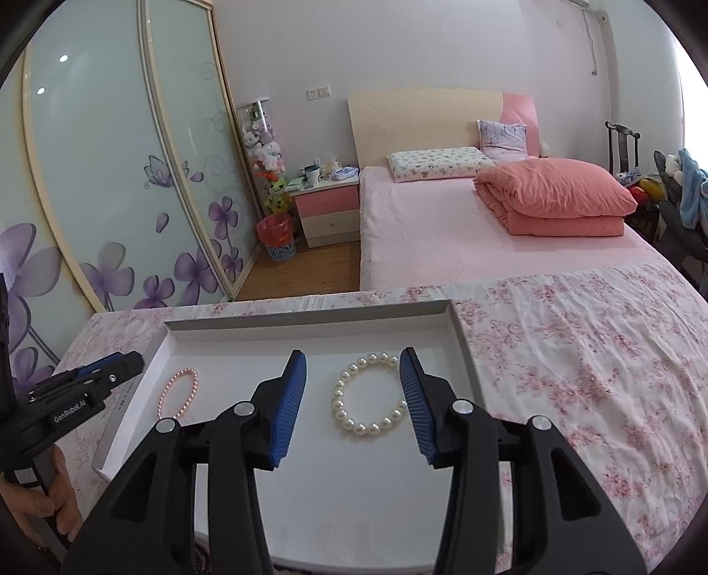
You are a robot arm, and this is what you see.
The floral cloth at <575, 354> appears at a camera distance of 0.18 m.
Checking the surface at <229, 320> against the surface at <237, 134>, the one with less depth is the surface at <229, 320>.
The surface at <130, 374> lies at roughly 0.15 m from the camera.
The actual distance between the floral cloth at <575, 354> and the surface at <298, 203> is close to 1.82 m.
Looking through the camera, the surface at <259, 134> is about 1.62 m away.
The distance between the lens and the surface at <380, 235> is 1.07 m.
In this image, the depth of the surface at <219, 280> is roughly 1.55 m.
